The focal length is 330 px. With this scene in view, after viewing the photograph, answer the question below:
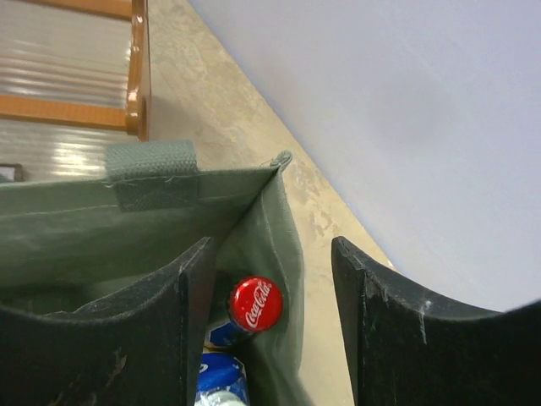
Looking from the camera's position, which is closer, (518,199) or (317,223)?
(518,199)

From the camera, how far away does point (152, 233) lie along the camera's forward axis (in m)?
0.219

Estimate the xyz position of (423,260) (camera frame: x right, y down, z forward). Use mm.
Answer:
(217, 77, 485)

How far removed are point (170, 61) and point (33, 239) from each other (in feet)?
1.384

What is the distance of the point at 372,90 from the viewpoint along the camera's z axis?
0.396m

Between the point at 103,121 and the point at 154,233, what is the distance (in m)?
0.147

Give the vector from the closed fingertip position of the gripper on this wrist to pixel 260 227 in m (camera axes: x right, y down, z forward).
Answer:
(-0.008, -0.004, 0.043)

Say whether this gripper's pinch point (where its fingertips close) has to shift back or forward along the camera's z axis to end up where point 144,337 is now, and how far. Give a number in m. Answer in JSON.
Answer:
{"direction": "back", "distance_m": 0.080}

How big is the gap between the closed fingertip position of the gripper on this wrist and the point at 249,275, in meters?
0.073

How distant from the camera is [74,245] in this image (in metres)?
0.202

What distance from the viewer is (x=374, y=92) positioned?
1.298 feet

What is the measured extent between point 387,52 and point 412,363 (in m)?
0.365

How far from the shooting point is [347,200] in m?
0.540

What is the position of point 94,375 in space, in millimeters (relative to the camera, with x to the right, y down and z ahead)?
(-31, 29, 56)

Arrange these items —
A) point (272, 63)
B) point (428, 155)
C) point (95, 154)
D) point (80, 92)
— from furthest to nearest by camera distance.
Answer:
1. point (272, 63)
2. point (95, 154)
3. point (428, 155)
4. point (80, 92)

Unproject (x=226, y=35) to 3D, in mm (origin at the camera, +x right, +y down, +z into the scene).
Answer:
(-82, -284, 543)

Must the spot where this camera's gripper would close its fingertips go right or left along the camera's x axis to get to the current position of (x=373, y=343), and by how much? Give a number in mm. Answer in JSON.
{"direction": "right", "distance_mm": 27}

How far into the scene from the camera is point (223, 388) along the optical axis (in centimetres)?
19.4

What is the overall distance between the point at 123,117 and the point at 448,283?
1.522 feet

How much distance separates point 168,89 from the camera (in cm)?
50.1

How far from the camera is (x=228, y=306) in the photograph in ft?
0.545

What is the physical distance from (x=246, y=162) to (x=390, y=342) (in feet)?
1.469

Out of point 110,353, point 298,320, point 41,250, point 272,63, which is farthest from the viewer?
point 272,63

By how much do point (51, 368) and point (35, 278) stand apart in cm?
26.5

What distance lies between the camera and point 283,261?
0.561 feet

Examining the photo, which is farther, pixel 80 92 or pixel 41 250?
pixel 80 92

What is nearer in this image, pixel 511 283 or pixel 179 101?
pixel 511 283
